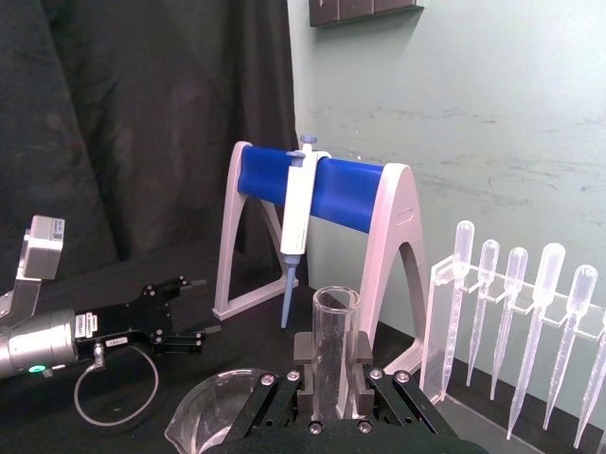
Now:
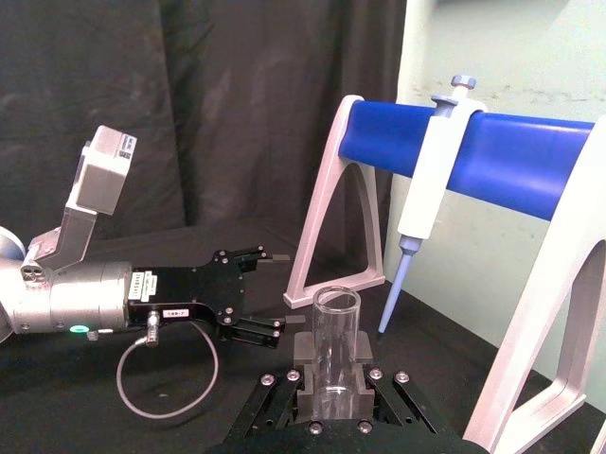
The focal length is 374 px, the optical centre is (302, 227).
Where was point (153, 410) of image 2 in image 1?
[110, 420]
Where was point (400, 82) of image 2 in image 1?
[296, 108]
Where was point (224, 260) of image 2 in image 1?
[152, 293]
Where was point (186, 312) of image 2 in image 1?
[125, 339]
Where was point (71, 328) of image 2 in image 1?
[30, 369]
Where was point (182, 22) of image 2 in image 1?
[88, 81]
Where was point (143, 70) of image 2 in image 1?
[57, 129]
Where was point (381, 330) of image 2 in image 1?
[282, 326]
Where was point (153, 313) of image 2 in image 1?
[98, 345]
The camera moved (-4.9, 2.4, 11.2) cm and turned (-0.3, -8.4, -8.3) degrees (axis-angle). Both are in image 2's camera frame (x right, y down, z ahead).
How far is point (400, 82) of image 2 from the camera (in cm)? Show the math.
Same point in image 1: (296, 108)
Lens distortion: small
With the camera's turn undone = (296, 108) rotated by (0.3, 8.4, 8.3) degrees = (369, 109)
Parallax in x = 369 - 400 = -31 px
Pixels from centre = 369 - 302 = 67 px
Depth = (focal length * move right - pixels from centre * move ahead) / parallax = (374 * (-4.9) - 67 * 11.2) / (-31) = (-1832.6 - 750.4) / (-31) = -2583 / (-31) = 83.3 cm
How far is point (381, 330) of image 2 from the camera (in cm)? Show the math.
Same point in image 1: (282, 326)
Lens distortion: small
With the camera's turn undone = (282, 326) rotated by (0.3, 8.4, 8.3) degrees = (323, 324)
Parallax in x = 323 - 381 = -58 px
Pixels from centre = 323 - 302 = 21 px
Depth = (focal length * move right - pixels from centre * move ahead) / parallax = (374 * (-4.9) - 21 * 11.2) / (-58) = (-1832.6 - 235.2) / (-58) = -2067.8 / (-58) = 35.7 cm
